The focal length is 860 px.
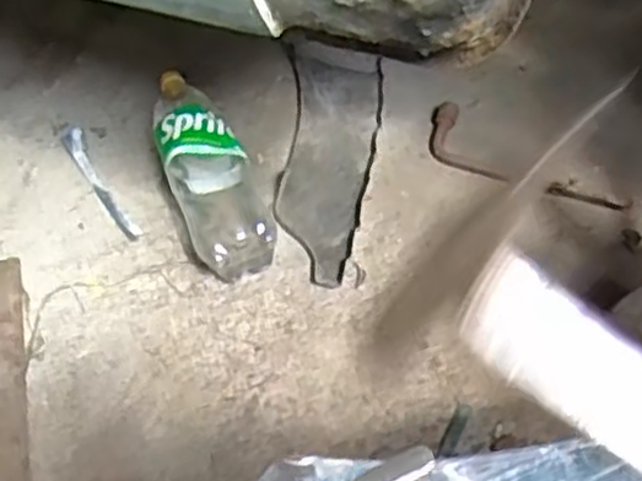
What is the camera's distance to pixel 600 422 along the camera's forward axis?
0.260 meters

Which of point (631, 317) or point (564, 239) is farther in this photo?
point (564, 239)

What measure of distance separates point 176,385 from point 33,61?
1.960ft

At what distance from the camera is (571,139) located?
1.181 m

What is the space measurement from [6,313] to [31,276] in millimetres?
57

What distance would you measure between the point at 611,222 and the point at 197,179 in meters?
0.524

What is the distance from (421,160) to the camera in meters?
1.169

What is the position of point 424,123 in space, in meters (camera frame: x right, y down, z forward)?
(0.146, -0.165, 1.217)

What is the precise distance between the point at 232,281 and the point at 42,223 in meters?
0.253

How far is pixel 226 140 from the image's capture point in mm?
1077

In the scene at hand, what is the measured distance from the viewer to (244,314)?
3.187 feet

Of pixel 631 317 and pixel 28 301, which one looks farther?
pixel 28 301

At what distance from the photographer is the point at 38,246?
1.030 meters

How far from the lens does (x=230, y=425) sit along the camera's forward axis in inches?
34.75

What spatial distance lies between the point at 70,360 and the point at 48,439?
0.098m

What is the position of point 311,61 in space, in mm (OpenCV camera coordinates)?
(-15, -265, 1284)

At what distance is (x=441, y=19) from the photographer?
1.851 ft

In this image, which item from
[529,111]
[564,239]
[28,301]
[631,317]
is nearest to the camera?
[631,317]

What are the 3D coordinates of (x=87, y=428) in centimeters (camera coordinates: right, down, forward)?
(-23.4, 18.9, 87.1)

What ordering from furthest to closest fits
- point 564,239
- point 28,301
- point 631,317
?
point 564,239 > point 28,301 > point 631,317

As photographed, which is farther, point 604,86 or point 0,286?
point 604,86

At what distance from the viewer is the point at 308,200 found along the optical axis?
1096 millimetres

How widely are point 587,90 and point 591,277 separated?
0.284 meters
